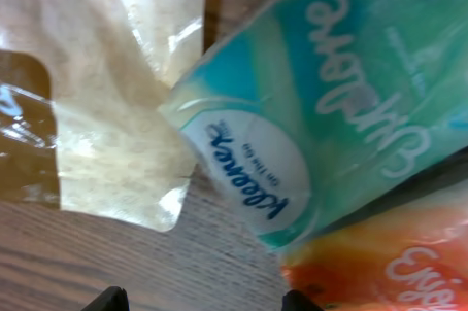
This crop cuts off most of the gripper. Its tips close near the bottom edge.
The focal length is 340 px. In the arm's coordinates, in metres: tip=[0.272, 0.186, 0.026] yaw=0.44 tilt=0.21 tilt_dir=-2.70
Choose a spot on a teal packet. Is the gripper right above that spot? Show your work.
Teal packet: at (356, 85)
Spot straight below the gripper: (227, 237)
Gap right in the image ~ 0.030 m
Gap up in the image ~ 0.061 m
Image right, in the arm's axes = (cos(yaw), sin(yaw)) = (cos(0.44), sin(0.44)) = (0.905, 0.426)
Image up, in the arm's axes = (-sin(yaw), cos(yaw)) = (-0.426, 0.905)
Move = gap right * image right + gap up * image up = 0.030 * (0.905, 0.426) + 0.061 * (-0.426, 0.905) = (0.001, 0.068) m
Target = tip + move = (0.272, 0.186) + (0.001, 0.068) = (0.273, 0.254) m
Distance to move = sqrt(0.001**2 + 0.068**2) = 0.068 m
Lined up (within 0.02 m)? 0.068 >= 0.02, so no
